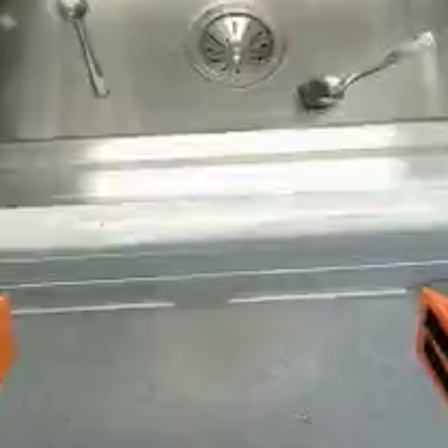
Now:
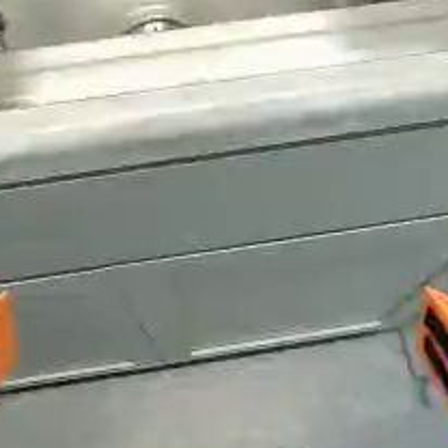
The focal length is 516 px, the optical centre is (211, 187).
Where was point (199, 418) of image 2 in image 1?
[228, 353]
